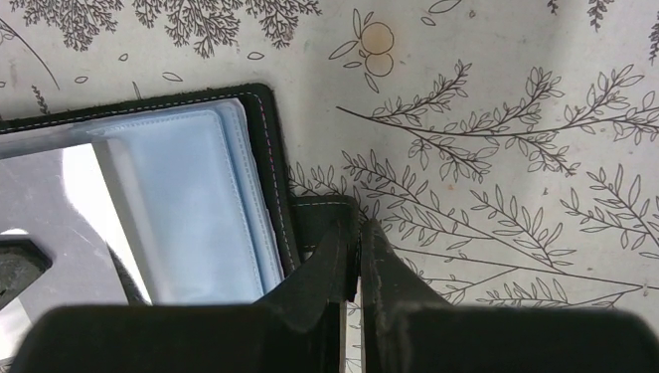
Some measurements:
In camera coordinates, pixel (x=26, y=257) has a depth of 6.4 inches.
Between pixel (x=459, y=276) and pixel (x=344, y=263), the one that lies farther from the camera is pixel (x=459, y=276).
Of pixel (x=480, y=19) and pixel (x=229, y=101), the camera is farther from pixel (x=229, y=101).
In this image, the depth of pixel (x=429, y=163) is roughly 5.5 inches.
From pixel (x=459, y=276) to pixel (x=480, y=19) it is 3.4 inches.
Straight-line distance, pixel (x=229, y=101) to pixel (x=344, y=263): 2.9 inches.
